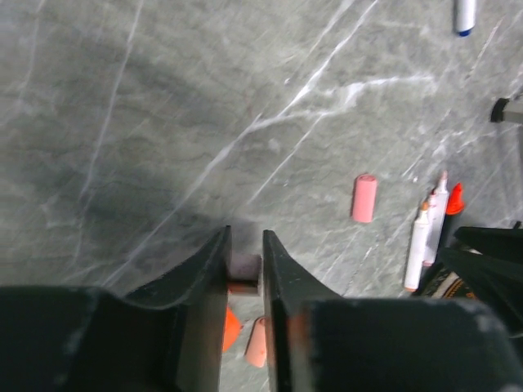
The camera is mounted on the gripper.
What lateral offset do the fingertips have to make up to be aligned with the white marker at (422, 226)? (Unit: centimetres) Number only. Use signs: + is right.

15.0

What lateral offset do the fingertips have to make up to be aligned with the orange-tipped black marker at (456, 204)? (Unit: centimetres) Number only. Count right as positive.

19.0

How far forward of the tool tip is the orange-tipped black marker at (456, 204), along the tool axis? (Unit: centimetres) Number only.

10.8

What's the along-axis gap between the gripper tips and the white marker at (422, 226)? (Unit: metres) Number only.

0.083

